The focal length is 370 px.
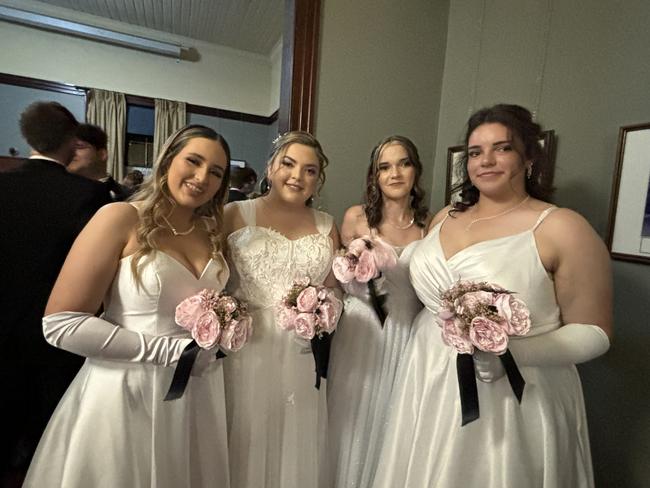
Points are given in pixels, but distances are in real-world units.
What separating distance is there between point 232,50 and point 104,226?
5071 mm

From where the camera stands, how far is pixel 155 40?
16.2 ft

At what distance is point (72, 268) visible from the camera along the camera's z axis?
47.1 inches

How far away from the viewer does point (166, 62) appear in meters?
5.28

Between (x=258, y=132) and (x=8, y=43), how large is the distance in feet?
10.4

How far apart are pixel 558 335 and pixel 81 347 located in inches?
60.6

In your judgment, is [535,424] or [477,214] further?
[477,214]

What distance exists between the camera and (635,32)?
1.61 meters

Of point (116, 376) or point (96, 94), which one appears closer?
point (116, 376)

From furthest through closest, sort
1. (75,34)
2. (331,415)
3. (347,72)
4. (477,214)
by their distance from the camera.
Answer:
1. (75,34)
2. (347,72)
3. (331,415)
4. (477,214)

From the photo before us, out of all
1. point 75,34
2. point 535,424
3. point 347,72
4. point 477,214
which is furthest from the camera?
point 75,34

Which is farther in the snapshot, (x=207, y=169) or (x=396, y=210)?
(x=396, y=210)

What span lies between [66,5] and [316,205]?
175 inches

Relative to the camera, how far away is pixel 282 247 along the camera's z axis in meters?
1.68

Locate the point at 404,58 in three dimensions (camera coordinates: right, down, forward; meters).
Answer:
(0.55, -1.29, 2.60)

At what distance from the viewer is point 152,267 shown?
4.21 ft

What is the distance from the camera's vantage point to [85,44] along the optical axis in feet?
16.1

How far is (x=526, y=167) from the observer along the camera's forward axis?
1439 mm

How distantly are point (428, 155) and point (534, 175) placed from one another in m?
1.36

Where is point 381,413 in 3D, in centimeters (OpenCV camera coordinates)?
(27, 82, 180)

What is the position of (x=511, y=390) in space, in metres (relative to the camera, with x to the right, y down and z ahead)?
(0.62, 0.48, 1.24)

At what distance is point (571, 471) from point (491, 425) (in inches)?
13.3

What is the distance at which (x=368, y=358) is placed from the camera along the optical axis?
5.94 ft
